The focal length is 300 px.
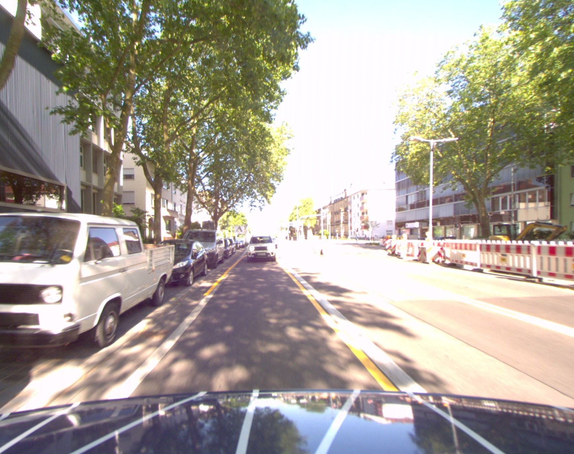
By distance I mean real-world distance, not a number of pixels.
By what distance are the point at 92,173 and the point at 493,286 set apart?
2636 centimetres

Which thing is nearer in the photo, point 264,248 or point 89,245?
point 89,245

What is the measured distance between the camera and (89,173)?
22679mm

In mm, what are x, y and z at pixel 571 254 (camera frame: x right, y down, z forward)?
(6963, 713, 8236)

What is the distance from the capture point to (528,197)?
36536mm

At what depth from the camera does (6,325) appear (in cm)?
280

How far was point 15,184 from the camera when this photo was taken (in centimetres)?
1375

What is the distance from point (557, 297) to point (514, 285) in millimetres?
1490

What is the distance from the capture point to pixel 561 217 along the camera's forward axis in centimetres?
3337

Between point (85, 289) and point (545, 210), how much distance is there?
4264cm

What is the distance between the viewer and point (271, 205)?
3359 cm

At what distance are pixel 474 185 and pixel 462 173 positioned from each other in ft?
15.2

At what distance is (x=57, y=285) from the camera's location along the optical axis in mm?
3035

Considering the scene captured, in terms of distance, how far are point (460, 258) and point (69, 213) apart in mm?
21702

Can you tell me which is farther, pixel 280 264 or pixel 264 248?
pixel 264 248

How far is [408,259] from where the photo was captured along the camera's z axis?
59.8 ft

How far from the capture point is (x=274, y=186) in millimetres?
37443

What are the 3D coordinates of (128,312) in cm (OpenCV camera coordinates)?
(-268, 142, 466)

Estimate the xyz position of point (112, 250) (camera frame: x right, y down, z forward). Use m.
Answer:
(-2.68, 0.36, 4.24)

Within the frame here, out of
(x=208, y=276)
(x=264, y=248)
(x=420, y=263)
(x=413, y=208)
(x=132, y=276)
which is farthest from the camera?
(x=413, y=208)

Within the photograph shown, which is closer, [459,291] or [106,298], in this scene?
[106,298]

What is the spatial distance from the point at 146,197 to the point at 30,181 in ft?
72.7

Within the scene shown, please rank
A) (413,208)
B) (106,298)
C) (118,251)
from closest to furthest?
1. (106,298)
2. (118,251)
3. (413,208)
